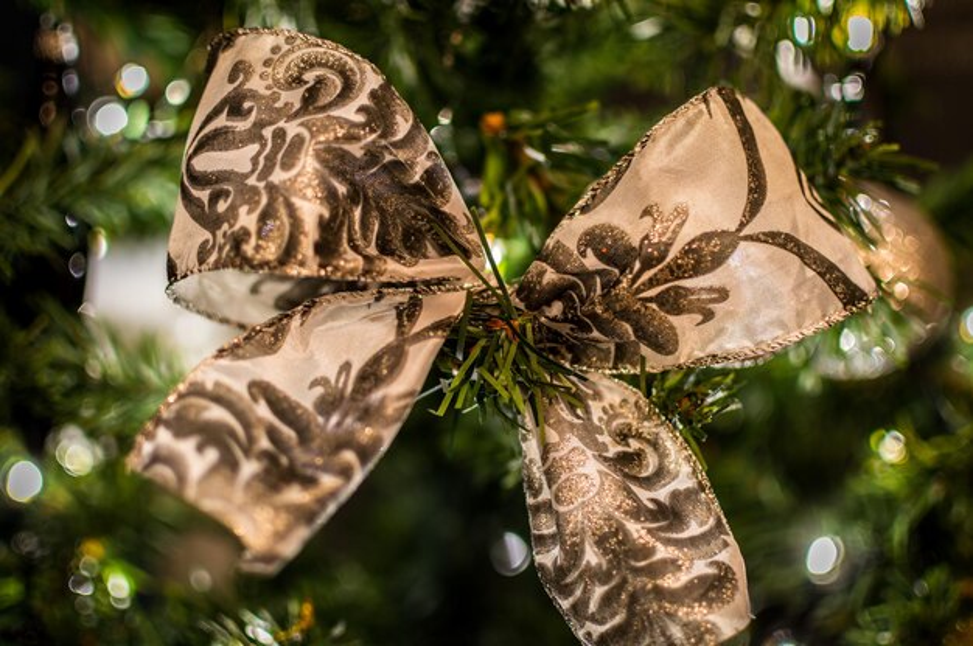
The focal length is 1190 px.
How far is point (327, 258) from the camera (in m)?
0.344
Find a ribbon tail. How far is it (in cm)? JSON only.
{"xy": [294, 416], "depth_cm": 33.3}
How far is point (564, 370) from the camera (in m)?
0.369
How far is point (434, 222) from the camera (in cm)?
35.9
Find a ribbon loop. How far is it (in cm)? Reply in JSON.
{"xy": [697, 250], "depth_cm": 35.6}
